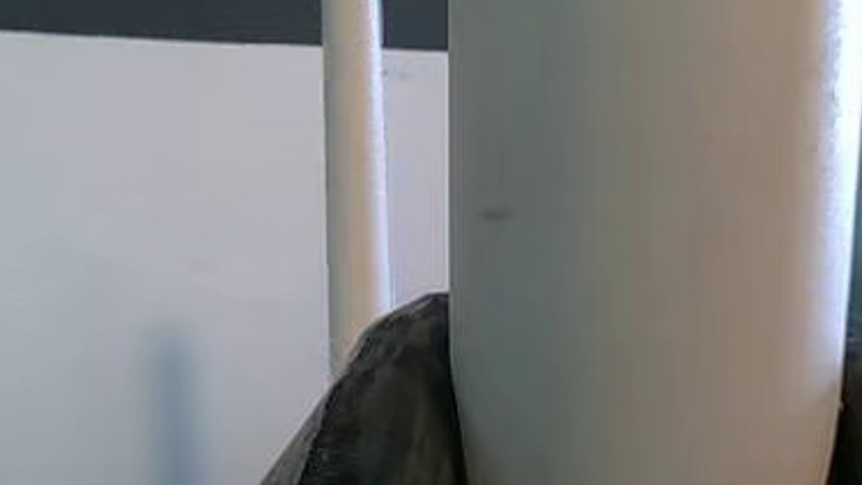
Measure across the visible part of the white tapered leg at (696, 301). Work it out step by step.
True size ≈ 3.0 cm
Edge pixels: (453, 301), (844, 301)
Size in the image = 844 - 453 = 391 px
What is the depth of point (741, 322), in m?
0.07
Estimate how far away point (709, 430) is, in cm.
6.6
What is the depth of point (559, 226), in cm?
6.6
